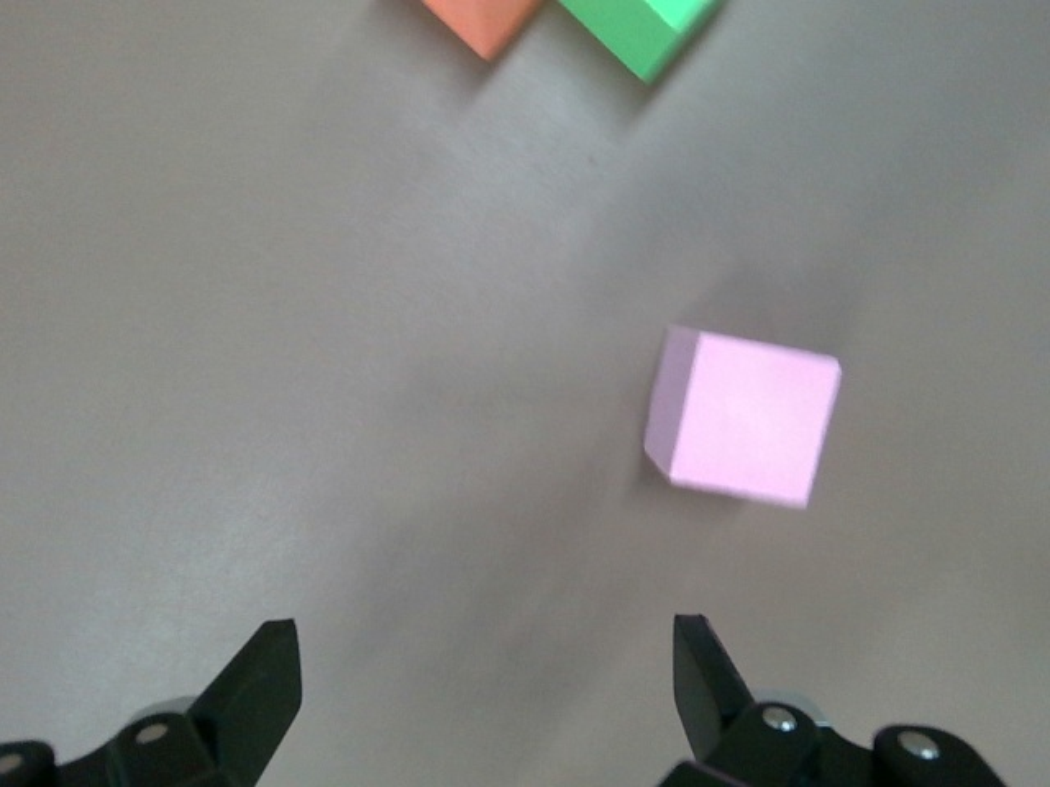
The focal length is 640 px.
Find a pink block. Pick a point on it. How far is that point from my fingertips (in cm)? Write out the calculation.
Where the fingertips would meet: pixel (487, 627), depth ≈ 16.4 cm
Pink block: pixel (740, 417), depth ≈ 25.9 cm
Forward = object depth − fingertip depth = 25.9 − 16.4 = 9.5 cm
Right of the fingertips ≈ 9.7 cm
Down from the fingertips ≈ -5.1 cm
Total distance = √(forward² + right² + down²) = √(9.5² + 9.7² + (-5.1)²) = 14.5 cm
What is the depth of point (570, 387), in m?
0.314
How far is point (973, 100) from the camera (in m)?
0.294
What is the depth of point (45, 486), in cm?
31.6
